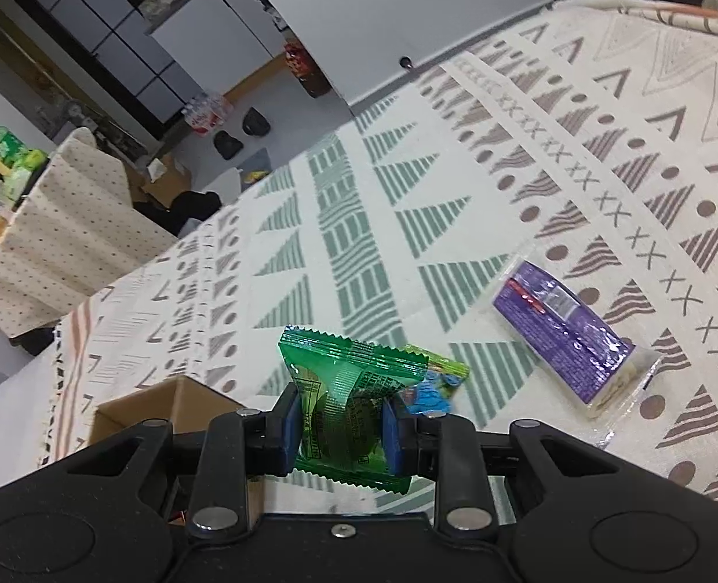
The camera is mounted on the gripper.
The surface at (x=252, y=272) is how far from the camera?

Maybe 51.5 cm.

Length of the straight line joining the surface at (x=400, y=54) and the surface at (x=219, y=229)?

I'd say 111.6 cm.

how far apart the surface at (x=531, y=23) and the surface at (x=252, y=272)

Around 49.9 cm, point to point.

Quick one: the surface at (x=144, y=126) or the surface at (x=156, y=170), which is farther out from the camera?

The surface at (x=144, y=126) is further.

